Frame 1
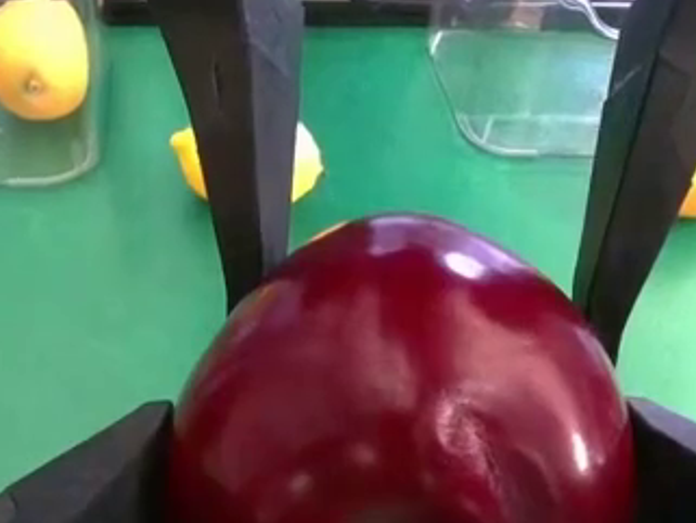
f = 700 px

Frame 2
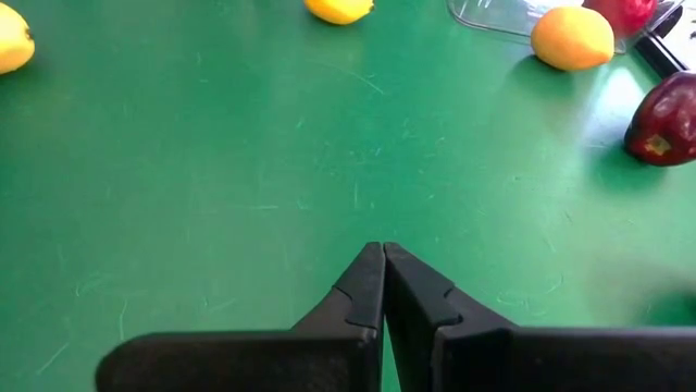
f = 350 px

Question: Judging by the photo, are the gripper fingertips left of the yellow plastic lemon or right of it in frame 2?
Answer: right

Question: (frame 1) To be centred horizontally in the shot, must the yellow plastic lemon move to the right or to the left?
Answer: right

